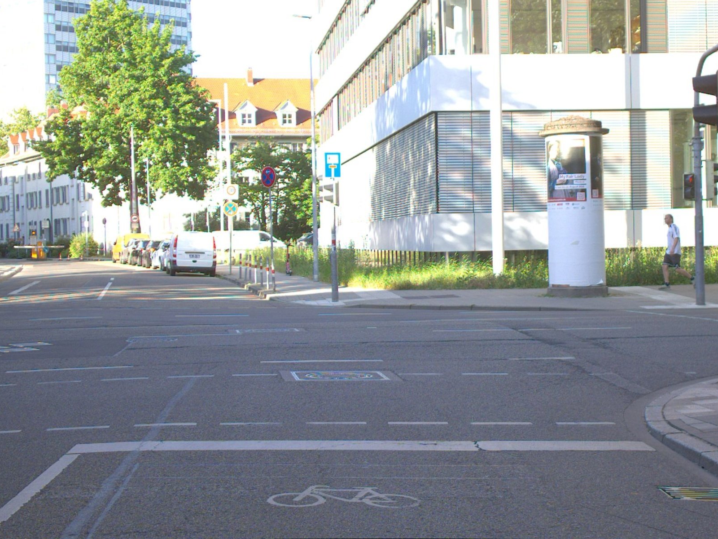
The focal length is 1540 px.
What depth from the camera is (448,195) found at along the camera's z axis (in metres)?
47.5

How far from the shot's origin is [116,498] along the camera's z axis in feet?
30.6

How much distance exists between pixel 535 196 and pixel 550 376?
101 ft

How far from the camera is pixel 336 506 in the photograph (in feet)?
29.4

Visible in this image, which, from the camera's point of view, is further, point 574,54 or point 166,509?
point 574,54

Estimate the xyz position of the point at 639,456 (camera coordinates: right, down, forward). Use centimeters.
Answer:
(205, 135, 1118)

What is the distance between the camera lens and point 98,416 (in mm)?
13532

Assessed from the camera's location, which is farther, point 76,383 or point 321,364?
point 321,364

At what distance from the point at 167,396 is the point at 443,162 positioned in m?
34.2

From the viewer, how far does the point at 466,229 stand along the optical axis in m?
47.0

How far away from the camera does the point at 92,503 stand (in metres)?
9.12

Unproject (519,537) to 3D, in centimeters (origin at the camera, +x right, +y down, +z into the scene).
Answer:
(85, 140, 810)

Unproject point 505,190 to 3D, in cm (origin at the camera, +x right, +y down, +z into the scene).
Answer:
(451, -240, 4716)

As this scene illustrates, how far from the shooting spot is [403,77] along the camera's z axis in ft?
194

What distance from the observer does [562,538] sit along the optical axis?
8087 mm

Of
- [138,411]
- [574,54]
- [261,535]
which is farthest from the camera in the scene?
[574,54]

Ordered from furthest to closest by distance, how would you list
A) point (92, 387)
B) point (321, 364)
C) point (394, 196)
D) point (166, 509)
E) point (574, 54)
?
point (394, 196) > point (574, 54) > point (321, 364) > point (92, 387) > point (166, 509)

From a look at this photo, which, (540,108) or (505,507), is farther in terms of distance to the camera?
(540,108)

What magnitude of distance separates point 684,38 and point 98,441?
127 ft

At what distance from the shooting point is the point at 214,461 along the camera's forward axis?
1075cm

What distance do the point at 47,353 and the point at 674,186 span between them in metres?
30.3

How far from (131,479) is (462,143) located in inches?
1484

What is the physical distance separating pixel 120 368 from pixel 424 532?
10.6 meters
